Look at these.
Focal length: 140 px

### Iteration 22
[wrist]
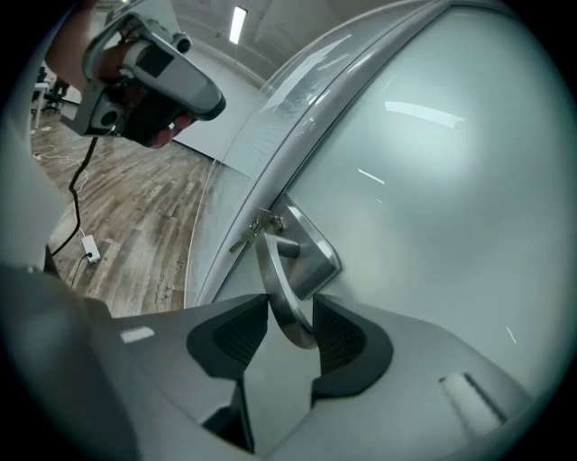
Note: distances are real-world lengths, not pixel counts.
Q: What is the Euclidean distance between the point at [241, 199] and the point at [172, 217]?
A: ~158.1 centimetres.
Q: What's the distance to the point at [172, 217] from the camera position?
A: ~127.4 centimetres.

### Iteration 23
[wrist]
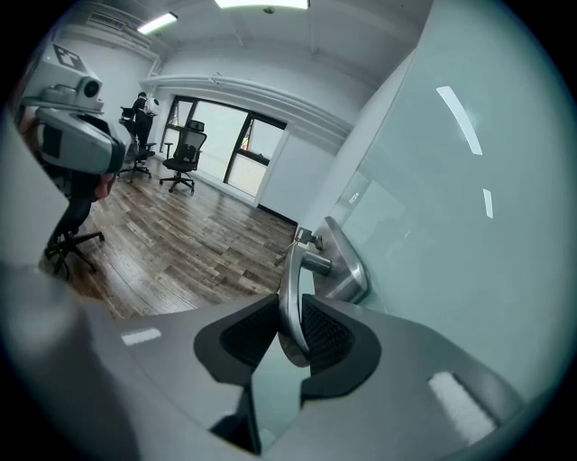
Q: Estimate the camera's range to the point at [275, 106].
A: ~188.8 centimetres.
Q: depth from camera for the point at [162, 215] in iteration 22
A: ~119.9 centimetres.
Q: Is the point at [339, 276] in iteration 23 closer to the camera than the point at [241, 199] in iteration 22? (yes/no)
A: Yes.
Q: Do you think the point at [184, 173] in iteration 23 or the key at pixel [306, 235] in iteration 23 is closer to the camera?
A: The key at pixel [306, 235] in iteration 23.
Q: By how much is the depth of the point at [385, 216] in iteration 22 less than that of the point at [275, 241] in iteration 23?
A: 193.0 centimetres.
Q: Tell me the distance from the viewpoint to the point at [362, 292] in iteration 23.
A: ~11.3 centimetres.
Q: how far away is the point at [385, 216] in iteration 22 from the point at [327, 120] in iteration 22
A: ~18.8 centimetres.
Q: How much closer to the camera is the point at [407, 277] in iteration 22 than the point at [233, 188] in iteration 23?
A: 258.9 centimetres.
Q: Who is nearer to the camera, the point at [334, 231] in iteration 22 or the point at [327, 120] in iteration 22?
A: The point at [334, 231] in iteration 22.
